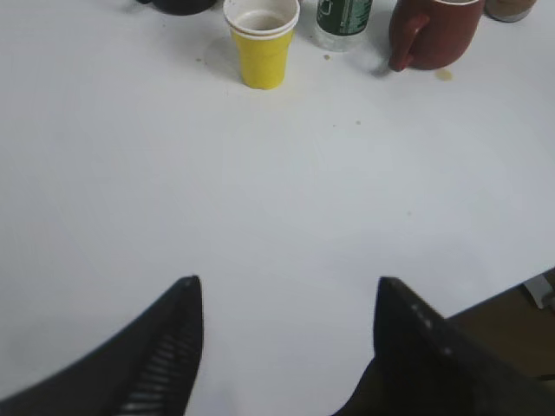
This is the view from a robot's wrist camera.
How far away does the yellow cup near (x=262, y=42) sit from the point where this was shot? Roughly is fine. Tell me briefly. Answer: Depth: 40 cm.
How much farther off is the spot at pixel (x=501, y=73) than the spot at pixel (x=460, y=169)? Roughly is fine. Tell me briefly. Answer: Just about 7 cm.
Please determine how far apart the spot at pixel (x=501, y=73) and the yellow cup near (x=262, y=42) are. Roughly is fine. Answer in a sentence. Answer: The distance is about 28 cm.
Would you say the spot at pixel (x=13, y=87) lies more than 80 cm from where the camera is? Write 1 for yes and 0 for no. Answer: 0
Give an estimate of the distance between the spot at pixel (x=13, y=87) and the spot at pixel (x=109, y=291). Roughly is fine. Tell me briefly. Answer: 26 cm
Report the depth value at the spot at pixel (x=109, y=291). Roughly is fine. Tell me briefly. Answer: Around 34 cm.
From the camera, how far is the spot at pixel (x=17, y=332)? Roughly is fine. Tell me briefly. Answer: Somewhere near 33 cm.
